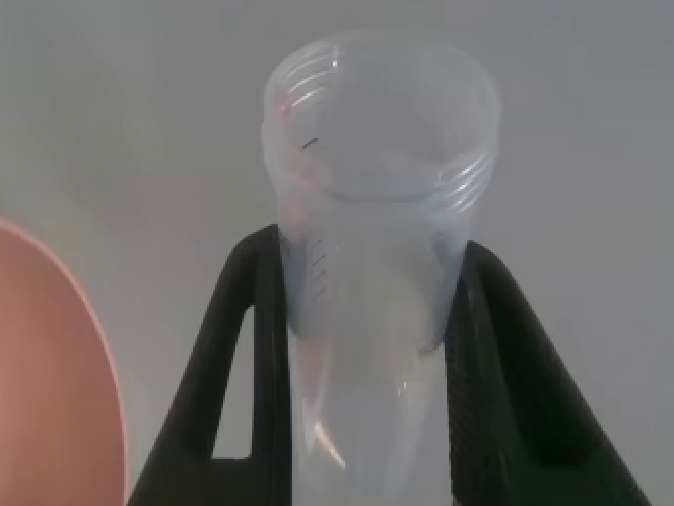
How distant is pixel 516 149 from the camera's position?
278mm

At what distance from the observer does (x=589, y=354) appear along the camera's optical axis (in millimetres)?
311

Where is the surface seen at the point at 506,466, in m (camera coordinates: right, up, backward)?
(0.020, -0.026, -0.079)

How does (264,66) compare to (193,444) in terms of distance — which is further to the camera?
(264,66)

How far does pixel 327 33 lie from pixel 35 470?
0.202m

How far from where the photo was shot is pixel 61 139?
0.288 metres

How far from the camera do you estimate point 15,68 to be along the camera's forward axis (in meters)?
0.278

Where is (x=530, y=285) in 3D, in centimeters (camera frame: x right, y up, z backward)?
(8.7, -1.5, -30.0)

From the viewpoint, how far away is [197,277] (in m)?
0.308

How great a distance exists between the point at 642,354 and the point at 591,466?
257mm

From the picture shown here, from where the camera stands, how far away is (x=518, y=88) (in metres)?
0.270

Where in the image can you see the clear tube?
(374, 257)

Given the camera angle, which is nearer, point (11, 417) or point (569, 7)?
point (11, 417)

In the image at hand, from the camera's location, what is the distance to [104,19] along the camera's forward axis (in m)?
0.270

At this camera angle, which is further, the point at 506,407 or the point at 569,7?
the point at 569,7

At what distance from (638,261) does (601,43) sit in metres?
0.094

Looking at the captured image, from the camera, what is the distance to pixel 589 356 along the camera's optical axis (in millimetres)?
311

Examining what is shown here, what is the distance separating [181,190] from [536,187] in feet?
0.505
